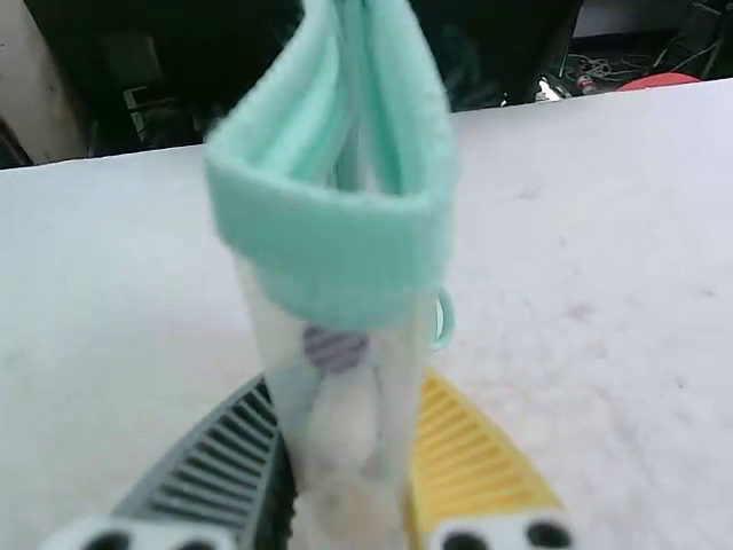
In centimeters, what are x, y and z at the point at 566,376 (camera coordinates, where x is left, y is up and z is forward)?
(-10.8, -5.7, 27.8)

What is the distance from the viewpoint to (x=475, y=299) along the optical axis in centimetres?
32.2

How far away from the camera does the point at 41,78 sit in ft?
3.637

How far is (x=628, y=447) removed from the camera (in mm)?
247

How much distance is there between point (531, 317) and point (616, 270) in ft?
0.234

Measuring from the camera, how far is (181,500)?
0.087 metres

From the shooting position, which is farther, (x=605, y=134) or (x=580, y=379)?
(x=605, y=134)

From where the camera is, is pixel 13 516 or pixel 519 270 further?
pixel 519 270

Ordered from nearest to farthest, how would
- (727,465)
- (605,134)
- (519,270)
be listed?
1. (727,465)
2. (519,270)
3. (605,134)

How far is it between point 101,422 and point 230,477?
0.740ft

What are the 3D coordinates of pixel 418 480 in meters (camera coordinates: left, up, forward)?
(-0.010, -0.038, 0.093)

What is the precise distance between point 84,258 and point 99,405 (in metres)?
0.138

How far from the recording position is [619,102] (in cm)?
48.7

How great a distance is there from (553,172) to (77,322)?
36.2 cm

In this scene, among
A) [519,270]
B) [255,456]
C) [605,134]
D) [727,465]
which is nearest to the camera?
[255,456]

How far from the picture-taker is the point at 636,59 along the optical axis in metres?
2.038

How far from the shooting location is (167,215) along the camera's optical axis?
1.342 feet

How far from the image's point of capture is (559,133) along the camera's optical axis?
455 mm

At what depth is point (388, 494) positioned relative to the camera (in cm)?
10.5

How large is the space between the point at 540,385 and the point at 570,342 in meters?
0.037

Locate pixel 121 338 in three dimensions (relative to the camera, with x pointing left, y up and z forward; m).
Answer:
(0.151, -0.043, 0.321)

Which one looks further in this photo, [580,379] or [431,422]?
[580,379]

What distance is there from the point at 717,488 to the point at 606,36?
226.2cm
